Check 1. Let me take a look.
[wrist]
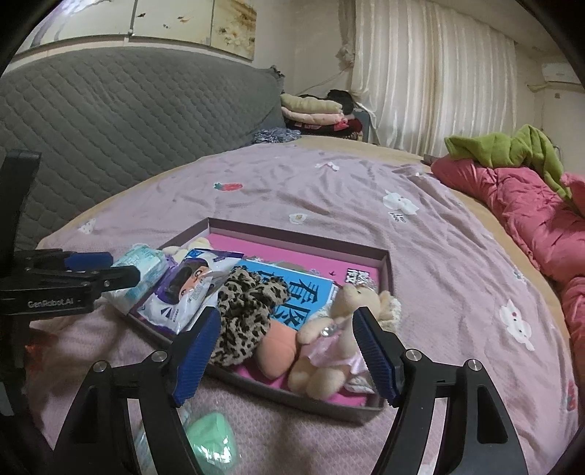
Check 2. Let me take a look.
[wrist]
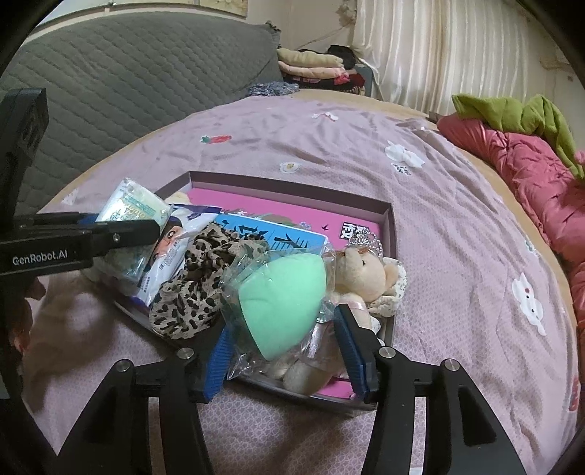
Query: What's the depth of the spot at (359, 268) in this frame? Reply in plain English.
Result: Looks like 5.1 inches.
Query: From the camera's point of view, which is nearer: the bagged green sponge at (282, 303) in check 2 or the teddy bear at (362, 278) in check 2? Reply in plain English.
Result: The bagged green sponge sits closer.
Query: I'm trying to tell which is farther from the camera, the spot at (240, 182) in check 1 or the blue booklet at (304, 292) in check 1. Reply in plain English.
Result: The spot at (240, 182) in check 1 is more distant.
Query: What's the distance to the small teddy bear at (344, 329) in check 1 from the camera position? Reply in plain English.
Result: Roughly 6.0 inches from the viewpoint.
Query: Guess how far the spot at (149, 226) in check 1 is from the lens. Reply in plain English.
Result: The camera is 14.7 inches from the spot at (149, 226) in check 1.
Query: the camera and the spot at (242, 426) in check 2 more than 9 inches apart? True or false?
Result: false
